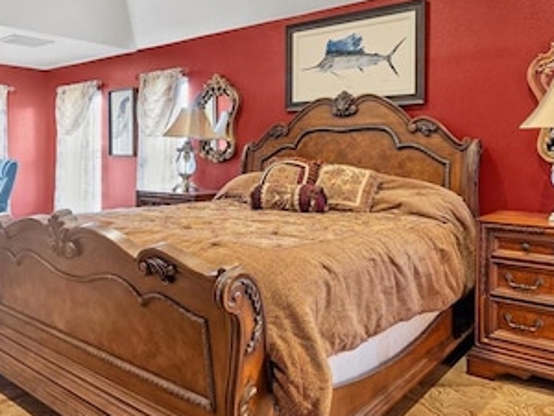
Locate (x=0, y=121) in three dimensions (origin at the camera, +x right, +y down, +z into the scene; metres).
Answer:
(-3.60, -1.15, 6.50)

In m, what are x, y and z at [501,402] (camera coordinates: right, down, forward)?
(1.11, 0.94, 2.61)

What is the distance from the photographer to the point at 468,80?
3409mm

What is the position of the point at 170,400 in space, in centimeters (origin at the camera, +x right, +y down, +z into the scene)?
(-37, 65, 182)

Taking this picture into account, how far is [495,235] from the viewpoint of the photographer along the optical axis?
2.78m

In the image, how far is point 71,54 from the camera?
5.80 m

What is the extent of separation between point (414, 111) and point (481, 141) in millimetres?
534

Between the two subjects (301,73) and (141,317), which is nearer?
(141,317)

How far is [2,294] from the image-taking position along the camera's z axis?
8.76 ft

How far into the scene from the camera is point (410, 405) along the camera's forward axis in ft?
8.44

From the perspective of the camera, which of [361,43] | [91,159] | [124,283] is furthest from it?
[91,159]

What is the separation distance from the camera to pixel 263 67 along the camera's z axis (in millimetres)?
4486

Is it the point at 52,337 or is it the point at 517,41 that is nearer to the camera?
the point at 52,337

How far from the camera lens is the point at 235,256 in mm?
1857

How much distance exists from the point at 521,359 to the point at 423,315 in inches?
24.4

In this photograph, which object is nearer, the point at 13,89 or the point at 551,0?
the point at 551,0

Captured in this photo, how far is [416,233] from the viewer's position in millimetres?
2556

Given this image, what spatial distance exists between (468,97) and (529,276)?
1.33m

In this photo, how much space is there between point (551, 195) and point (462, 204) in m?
0.58

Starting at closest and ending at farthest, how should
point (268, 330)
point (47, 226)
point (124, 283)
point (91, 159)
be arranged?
point (268, 330)
point (124, 283)
point (47, 226)
point (91, 159)

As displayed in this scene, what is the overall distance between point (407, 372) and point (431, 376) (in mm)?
517

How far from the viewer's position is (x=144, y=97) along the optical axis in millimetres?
5497

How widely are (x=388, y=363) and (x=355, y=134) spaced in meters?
1.97
